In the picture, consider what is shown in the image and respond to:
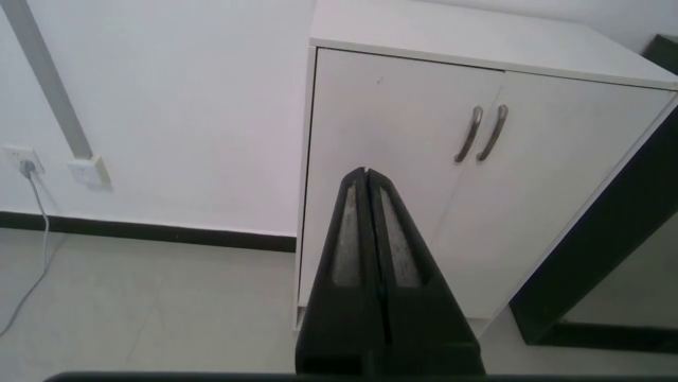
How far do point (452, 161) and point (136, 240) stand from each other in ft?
3.092

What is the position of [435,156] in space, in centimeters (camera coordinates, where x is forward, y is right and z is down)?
(51.0, 14.4, -5.7)

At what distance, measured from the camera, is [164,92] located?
737 mm

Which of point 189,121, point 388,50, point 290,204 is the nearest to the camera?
point 388,50

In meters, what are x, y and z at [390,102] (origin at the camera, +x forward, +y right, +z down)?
(0.451, 0.068, -0.120)

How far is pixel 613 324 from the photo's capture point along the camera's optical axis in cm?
89.7

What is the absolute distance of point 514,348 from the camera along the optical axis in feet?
3.098

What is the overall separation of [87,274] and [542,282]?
1209mm

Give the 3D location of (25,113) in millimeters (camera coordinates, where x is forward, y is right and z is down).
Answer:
(773, -697, -184)

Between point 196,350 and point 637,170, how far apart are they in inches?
40.34

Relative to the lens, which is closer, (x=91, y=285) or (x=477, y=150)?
(x=477, y=150)

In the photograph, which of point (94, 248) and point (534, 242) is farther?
point (94, 248)

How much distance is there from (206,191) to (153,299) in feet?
1.037

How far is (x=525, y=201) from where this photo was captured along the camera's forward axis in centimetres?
58.0

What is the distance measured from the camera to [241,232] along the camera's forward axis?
1.011 metres

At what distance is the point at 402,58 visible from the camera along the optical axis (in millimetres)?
414

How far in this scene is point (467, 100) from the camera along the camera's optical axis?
0.451 meters

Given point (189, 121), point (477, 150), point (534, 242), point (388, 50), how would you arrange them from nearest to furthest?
point (388, 50), point (477, 150), point (534, 242), point (189, 121)

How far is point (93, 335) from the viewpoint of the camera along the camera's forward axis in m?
0.833

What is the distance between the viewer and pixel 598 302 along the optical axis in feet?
2.633

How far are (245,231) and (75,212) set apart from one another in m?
0.473

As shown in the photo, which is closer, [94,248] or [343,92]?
[343,92]
